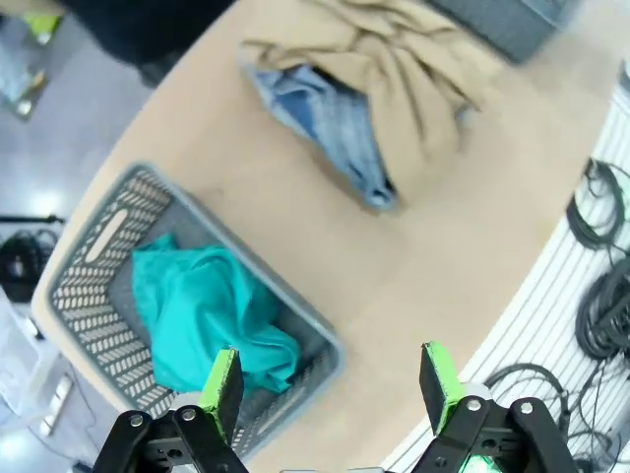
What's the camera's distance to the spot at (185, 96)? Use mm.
470
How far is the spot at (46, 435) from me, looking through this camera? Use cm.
134
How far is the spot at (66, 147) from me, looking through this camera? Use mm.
1423
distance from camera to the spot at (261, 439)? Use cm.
32
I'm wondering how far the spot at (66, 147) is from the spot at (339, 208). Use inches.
65
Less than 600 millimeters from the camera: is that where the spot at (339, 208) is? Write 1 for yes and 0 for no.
1
